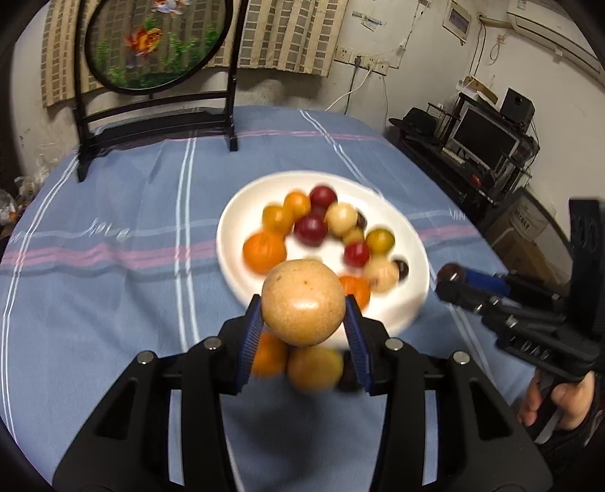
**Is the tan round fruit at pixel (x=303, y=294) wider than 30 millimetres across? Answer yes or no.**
yes

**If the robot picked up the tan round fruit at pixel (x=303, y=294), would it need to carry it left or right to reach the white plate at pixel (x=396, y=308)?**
right

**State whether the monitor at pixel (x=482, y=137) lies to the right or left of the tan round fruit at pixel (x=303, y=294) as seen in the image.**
right

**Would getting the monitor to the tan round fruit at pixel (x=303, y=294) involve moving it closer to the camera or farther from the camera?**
closer

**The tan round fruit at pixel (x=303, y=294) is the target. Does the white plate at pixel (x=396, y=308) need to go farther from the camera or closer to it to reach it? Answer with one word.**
closer

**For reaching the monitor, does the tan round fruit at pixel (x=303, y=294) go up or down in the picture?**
up

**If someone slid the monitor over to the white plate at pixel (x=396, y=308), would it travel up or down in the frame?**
down

